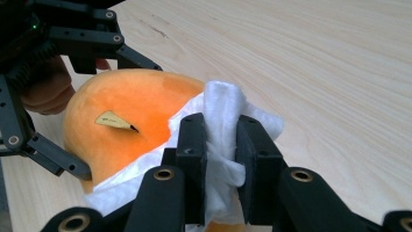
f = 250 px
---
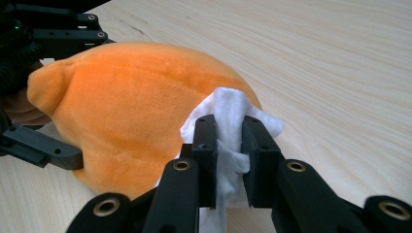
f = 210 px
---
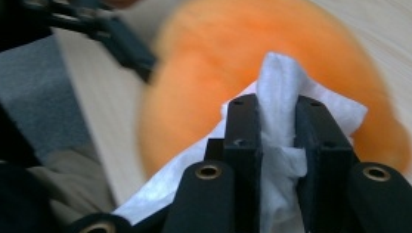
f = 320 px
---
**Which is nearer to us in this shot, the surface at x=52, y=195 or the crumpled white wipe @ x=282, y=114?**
the crumpled white wipe @ x=282, y=114

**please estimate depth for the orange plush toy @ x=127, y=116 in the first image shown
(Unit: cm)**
12.2 cm

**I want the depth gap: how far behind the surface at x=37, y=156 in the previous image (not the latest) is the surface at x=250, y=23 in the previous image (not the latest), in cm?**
20.6 cm

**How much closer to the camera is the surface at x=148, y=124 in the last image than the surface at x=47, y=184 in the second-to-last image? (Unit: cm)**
6.0 cm

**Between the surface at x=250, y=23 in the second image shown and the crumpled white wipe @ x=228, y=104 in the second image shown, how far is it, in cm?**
27.3 cm

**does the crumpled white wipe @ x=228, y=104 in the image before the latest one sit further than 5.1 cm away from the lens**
yes

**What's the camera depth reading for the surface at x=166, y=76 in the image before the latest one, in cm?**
11.4 cm

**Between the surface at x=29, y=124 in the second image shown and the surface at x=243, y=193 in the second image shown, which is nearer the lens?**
the surface at x=243, y=193 in the second image shown

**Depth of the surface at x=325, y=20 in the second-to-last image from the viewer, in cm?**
31.3 cm

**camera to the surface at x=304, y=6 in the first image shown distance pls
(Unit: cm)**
39.0 cm

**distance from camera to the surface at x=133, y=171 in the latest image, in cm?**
22.4 cm

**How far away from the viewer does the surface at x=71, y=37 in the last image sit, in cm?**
33.5 cm

